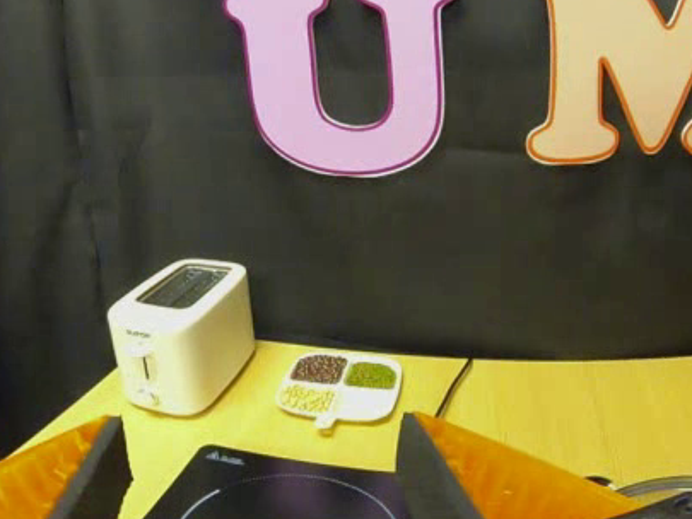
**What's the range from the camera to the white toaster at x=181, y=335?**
Somewhere near 23.8 inches.

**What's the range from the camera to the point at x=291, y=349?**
Somewhere near 32.1 inches.

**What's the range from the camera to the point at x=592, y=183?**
Somewhere near 24.6 inches.

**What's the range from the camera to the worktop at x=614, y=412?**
Somewhere near 24.4 inches.

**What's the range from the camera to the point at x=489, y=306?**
Somewhere near 28.7 inches.

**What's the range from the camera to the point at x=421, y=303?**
Somewhere near 29.4 inches.

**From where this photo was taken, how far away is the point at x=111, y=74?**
That's 27.5 inches.

